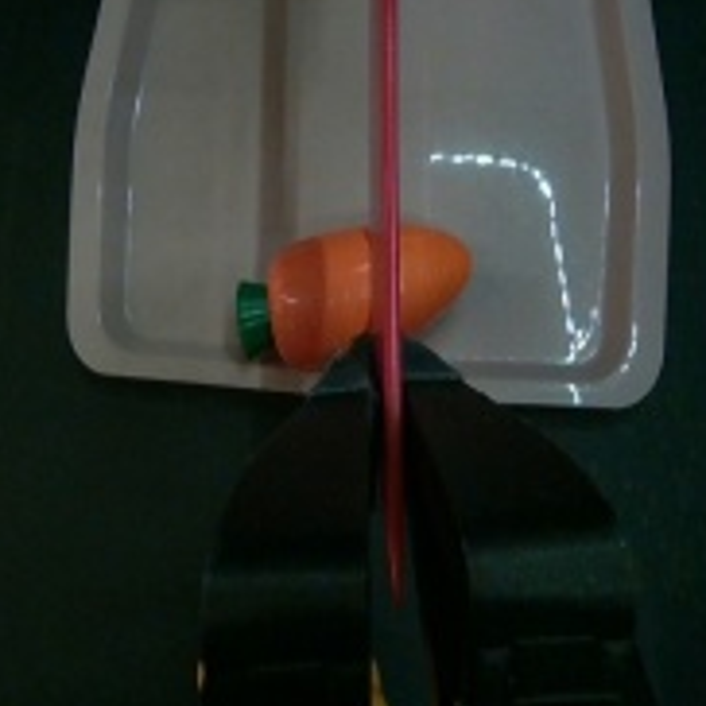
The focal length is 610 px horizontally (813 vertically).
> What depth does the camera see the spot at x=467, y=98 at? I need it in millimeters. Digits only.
223
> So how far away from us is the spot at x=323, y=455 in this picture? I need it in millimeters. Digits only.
93
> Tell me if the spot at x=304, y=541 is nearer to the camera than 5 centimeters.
no
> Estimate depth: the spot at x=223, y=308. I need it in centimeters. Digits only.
21.0
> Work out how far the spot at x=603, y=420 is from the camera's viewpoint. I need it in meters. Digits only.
0.205
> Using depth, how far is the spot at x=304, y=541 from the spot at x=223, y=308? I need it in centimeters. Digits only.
14.2
